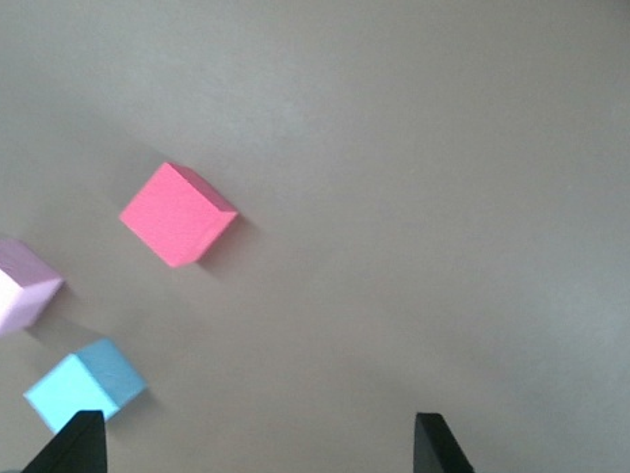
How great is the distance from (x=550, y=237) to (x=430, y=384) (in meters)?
0.160

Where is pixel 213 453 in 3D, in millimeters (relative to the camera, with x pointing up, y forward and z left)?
(-202, 480, 95)

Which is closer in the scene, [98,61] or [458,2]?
[458,2]

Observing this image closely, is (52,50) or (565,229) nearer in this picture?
(565,229)

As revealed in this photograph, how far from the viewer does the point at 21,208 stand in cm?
48.4

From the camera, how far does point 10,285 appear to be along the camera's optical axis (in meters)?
0.426

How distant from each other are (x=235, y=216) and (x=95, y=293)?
0.504ft

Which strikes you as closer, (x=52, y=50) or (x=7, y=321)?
(x=7, y=321)

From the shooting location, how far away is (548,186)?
441mm

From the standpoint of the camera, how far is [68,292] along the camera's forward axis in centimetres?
48.5

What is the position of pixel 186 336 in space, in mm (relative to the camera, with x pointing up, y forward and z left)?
(-92, 477, 119)

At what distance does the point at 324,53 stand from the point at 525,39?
0.539 ft

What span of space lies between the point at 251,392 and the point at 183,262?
138mm

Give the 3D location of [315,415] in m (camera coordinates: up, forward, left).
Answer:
(-0.161, 0.469, 0.000)

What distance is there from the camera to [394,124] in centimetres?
45.0

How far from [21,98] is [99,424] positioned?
0.436 meters

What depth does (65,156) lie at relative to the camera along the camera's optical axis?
47.7 cm

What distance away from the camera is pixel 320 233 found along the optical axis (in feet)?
1.510

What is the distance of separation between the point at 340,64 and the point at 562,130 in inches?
7.53

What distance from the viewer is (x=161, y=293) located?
1.564ft

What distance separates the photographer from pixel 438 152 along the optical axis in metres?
0.448
